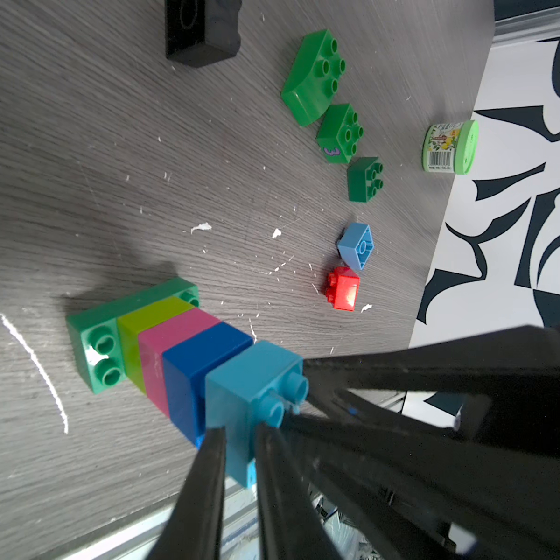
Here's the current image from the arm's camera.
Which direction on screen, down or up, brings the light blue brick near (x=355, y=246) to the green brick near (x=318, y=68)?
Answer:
up
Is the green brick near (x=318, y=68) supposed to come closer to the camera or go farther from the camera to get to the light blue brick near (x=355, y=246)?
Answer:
farther
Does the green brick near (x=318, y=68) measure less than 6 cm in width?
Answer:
Yes.
